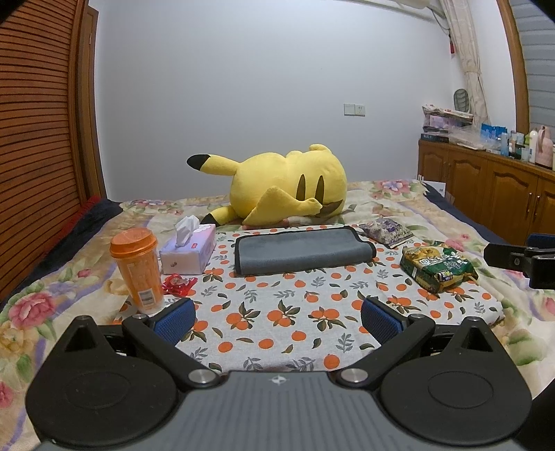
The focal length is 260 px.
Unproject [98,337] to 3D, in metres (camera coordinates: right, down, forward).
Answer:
(-0.063, 0.034, 0.069)

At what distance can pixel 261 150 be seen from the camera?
1.75 m

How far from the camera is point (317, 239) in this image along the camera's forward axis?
631 mm

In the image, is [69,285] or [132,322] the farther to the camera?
[69,285]

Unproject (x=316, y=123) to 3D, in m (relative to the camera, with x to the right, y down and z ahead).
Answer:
(0.258, -0.836, 1.712)

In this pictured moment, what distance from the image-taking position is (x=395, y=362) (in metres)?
0.06

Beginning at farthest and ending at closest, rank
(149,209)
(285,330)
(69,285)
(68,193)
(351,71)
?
(351,71) > (149,209) > (68,193) > (69,285) > (285,330)

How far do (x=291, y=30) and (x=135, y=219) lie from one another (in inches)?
65.62

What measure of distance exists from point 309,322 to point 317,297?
6.5 centimetres

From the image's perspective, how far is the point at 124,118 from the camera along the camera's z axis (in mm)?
1508

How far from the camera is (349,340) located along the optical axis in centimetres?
33.1

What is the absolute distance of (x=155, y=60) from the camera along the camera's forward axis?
1.37 metres

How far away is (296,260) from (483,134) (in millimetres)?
1717

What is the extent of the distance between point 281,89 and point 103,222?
4.741ft

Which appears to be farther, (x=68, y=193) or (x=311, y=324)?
(x=68, y=193)

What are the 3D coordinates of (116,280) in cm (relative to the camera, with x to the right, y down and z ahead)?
(-38.3, 9.4, 50.9)

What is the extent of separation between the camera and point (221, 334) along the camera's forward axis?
353 mm

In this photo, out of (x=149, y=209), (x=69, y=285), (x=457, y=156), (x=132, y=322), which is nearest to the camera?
(x=132, y=322)

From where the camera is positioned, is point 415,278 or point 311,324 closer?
point 311,324

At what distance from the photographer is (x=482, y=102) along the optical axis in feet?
4.03

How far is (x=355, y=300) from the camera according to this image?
418mm

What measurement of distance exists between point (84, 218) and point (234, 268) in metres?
0.64

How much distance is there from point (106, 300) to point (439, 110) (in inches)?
85.62
